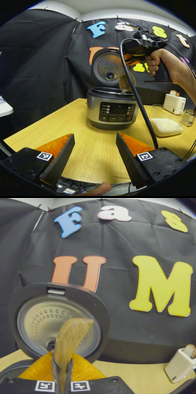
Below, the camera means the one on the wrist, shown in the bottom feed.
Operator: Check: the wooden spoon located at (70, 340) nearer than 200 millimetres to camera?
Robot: Yes.
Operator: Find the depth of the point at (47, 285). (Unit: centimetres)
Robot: 13.4
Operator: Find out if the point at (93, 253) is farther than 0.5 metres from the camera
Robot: Yes.
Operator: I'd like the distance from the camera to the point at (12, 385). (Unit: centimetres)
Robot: 3.8
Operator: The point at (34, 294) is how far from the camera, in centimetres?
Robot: 13.8
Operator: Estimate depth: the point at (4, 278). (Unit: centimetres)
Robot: 61.6
